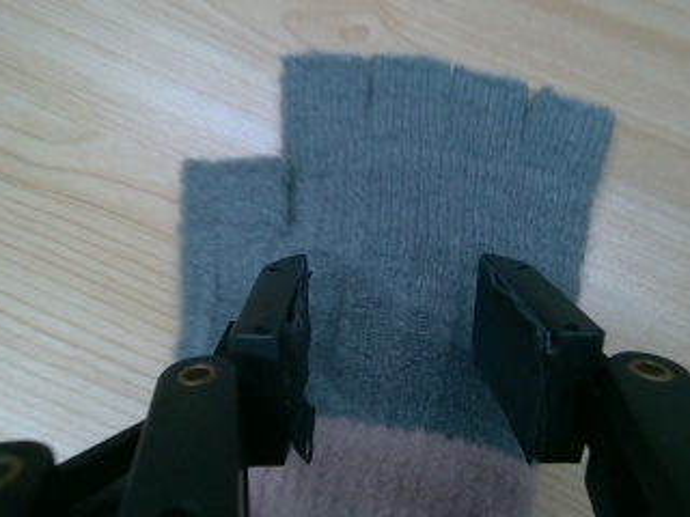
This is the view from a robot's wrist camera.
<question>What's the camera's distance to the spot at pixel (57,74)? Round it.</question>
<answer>around 15 centimeters</answer>
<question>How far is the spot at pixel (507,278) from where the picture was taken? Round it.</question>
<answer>around 9 centimeters</answer>
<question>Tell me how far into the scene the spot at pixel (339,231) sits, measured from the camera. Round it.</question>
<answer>around 12 centimeters</answer>
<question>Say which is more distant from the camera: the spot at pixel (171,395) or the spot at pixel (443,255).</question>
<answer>the spot at pixel (443,255)</answer>
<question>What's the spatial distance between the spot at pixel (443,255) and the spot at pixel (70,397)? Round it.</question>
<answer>around 11 centimeters</answer>
